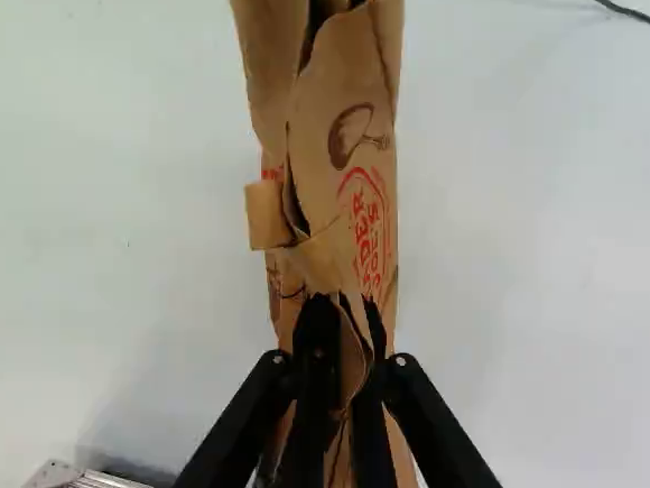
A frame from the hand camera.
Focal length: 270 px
Which lies at the greater depth: the spot at pixel [215, 104] or the spot at pixel [462, 403]?
spot at pixel [462, 403]
Please report the distance between the lens and the spot at pixel [169, 273]. Give it in mm. A rough figure will do. Number only.
477
please estimate depth for the spot at pixel [602, 284]
Give it in mm. A rough figure will do. Number only.
530
Depth to the spot at pixel [123, 356], please. Give it in mm. A rough figure will do. Number only.
489
Say whether the spot at pixel [513, 48] is located less than 700 millimetres from the camera that shot this. True or false?
true
Depth to the spot at pixel [215, 402], please. Give it in mm. A rough figure will do. Number only.
511
